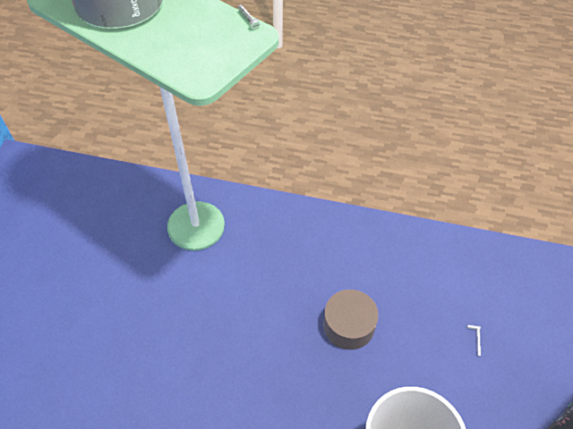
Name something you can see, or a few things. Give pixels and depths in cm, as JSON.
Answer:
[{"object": "cap", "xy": [350, 319], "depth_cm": 57.9}]

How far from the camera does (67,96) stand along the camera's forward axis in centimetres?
175.0

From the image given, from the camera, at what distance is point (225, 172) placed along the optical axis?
1588 mm

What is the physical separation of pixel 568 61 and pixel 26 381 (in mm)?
1811

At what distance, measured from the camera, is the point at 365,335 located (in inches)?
22.44

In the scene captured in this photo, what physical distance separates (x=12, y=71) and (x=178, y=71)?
1.634 m

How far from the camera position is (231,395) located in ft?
1.856

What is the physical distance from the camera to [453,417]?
0.473 meters

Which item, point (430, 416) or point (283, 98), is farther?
point (283, 98)

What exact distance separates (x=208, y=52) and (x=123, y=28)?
67 mm

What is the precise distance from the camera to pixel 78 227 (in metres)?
0.676

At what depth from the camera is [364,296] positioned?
593mm

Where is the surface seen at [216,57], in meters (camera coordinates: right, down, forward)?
(-0.049, -0.110, 0.415)

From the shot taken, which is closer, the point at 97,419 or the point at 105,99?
the point at 97,419

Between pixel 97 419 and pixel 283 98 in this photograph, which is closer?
pixel 97 419

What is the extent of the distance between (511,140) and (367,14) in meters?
0.664

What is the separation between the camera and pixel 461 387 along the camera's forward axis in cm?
57.0

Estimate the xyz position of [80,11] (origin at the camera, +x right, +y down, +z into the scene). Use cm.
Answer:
(-14.7, -14.5, 42.4)
